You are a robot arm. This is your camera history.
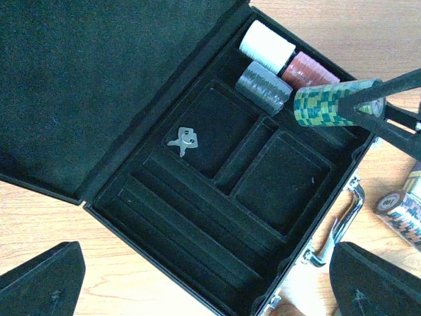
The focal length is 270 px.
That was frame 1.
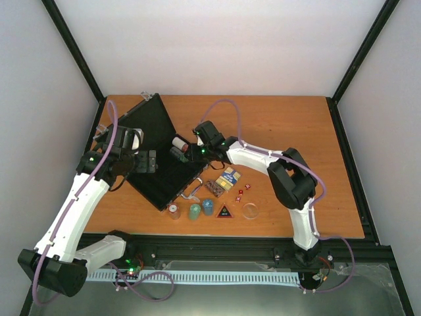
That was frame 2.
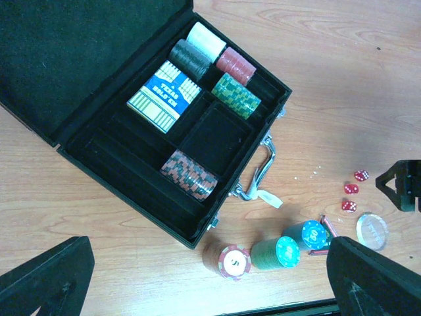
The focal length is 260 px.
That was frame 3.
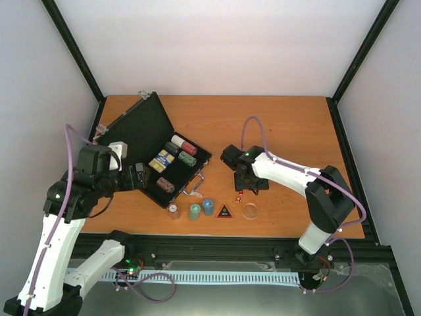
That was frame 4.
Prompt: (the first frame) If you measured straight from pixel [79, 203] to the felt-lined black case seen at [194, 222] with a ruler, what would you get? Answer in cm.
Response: 11.5

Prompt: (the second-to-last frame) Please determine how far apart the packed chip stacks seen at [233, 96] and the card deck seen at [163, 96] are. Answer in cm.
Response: 10.1

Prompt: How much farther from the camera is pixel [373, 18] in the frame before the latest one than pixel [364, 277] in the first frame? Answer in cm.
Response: 51.5

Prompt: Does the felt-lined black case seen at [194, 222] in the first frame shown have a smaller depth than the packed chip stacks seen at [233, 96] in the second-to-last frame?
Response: Yes

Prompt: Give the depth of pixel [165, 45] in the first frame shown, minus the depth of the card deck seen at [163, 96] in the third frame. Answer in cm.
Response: -9.9

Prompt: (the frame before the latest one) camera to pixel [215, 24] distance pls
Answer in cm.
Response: 45.4

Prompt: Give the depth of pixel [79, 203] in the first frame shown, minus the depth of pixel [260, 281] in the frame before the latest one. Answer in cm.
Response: -11.4

